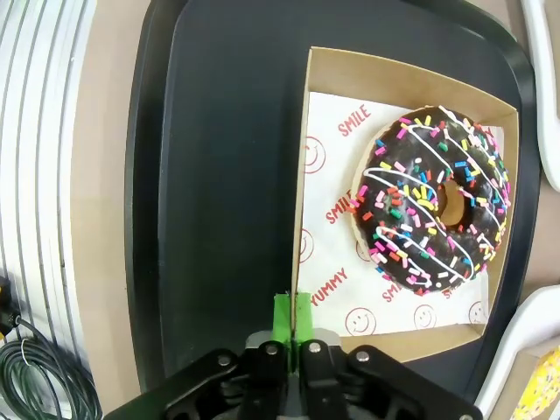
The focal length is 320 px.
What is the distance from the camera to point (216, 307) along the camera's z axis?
166 millimetres

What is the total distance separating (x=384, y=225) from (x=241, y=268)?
0.079 metres

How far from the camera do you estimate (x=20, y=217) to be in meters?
0.265

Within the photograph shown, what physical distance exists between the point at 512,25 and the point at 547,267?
8.43 inches

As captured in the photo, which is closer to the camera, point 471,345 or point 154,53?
point 154,53

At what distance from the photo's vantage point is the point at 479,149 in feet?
0.397

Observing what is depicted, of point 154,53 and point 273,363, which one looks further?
point 154,53

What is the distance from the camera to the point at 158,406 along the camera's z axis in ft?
0.241

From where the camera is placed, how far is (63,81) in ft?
0.829

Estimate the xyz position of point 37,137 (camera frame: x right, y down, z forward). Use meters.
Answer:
(-0.259, -0.084, 0.257)

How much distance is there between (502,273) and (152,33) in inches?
10.96

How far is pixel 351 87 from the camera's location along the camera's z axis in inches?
5.25

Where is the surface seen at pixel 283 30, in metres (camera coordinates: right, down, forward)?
(0.001, -0.100, 0.149)

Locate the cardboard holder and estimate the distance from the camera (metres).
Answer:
(302,175), 0.130 metres

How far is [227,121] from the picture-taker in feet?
0.500

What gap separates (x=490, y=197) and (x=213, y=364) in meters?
0.136

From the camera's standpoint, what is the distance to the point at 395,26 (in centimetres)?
15.7

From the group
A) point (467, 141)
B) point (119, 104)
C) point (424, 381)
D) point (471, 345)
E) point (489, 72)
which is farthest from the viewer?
point (471, 345)
